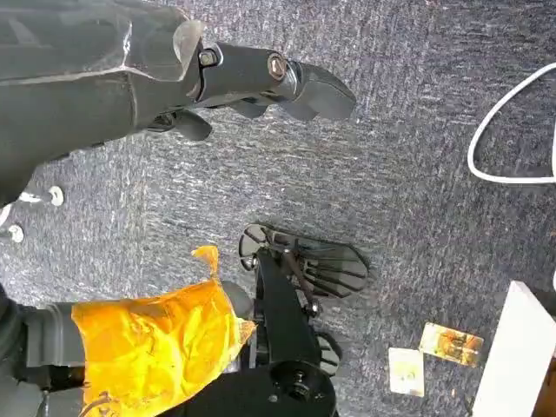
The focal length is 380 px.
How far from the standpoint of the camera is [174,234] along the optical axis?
79.7cm

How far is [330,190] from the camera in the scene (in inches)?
25.93

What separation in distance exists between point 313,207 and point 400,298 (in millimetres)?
216

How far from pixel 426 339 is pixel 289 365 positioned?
0.408 metres

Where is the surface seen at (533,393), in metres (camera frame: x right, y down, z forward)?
(0.310, 0.226, 0.462)

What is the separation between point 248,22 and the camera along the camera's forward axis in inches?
25.94

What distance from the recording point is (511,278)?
58.1cm

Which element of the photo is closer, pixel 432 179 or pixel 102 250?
pixel 432 179

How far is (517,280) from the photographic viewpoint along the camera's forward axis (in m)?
0.579

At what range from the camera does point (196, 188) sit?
75.5 centimetres

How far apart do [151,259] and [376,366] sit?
51.9 centimetres

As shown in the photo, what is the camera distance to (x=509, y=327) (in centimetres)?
56.0

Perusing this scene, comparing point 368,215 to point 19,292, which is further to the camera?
point 19,292

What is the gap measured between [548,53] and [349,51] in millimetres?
267

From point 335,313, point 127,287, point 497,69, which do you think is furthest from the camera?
point 127,287

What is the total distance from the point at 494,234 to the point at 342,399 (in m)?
0.416

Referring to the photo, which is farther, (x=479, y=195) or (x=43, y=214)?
(x=43, y=214)

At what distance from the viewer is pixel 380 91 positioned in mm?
602

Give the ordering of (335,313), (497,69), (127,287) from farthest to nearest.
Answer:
(127,287) > (335,313) > (497,69)

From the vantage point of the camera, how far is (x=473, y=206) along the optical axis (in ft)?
1.912

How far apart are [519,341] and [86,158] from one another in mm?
893

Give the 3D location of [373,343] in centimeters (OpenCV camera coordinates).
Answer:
(17.2, 24.5, 68.2)

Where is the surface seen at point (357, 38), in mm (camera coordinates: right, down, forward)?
(125, -269, 601)
